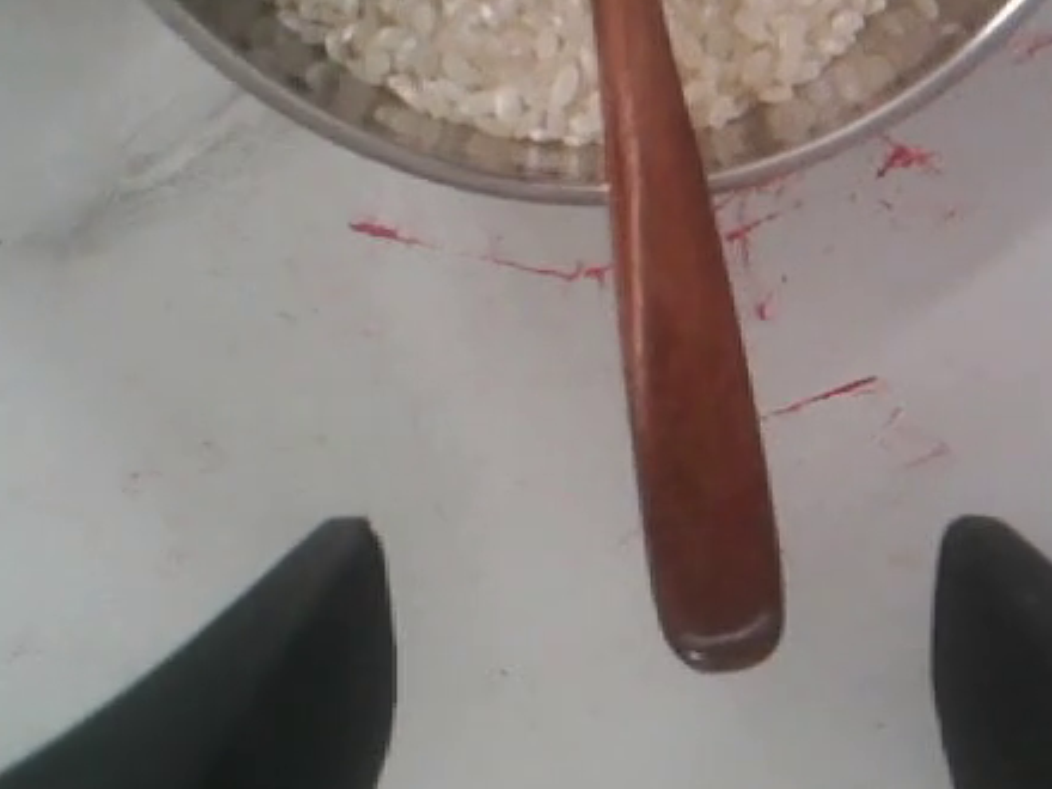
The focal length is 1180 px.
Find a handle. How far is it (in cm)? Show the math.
Pixel: (682, 352)
Opposite edges: (614, 252), (718, 237)
Span in the image = √((718 - 614)² + (252 - 237)²) = 105 px
Physical span ≈ 1.3 cm
Depth = focal length × physical span / span in the image = 1180 × 1.3 / 105 = 14.6 cm
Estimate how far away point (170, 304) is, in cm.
21.4
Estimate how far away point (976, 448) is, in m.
0.226
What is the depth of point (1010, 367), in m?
0.224
